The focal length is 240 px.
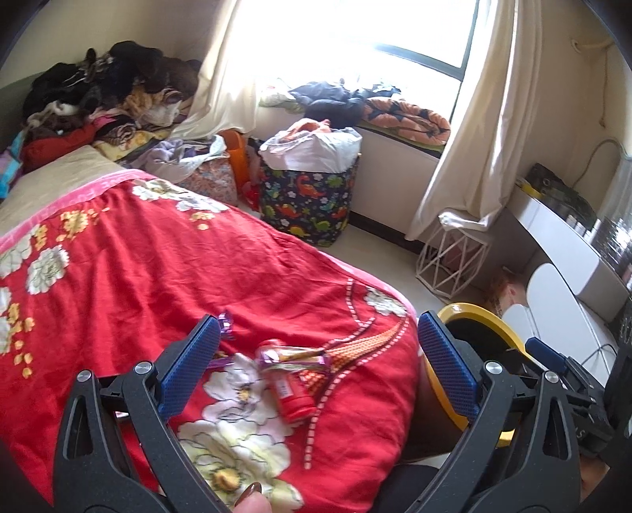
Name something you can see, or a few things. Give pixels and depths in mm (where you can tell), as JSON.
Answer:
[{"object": "small red bottle", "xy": [290, 399], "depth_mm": 191}, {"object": "red floral blanket", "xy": [158, 276], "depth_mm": 275}, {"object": "dinosaur-print laundry basket", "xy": [308, 201], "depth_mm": 1163}, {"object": "white wire stool", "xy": [450, 261]}]

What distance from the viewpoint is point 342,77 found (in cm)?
138.5

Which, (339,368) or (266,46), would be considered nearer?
(339,368)

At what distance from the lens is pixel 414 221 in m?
1.271

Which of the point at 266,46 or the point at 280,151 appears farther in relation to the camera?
the point at 266,46

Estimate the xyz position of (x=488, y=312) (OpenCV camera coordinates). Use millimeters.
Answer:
(331, 117, 370)

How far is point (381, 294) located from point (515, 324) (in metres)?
0.699

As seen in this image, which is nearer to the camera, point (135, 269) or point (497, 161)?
point (135, 269)

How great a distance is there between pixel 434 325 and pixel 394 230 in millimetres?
1500

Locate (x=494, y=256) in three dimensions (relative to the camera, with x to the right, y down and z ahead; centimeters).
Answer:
(108.3, 3.2, 118.9)

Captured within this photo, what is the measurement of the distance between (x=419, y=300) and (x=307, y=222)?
0.707 metres

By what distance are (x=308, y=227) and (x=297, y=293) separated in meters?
0.942

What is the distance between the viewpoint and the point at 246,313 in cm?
28.3

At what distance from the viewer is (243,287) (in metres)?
0.318

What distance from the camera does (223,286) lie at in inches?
11.97

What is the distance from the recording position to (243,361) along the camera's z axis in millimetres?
233

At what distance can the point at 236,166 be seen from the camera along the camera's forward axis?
1427 mm

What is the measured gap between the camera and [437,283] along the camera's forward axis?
126.7cm
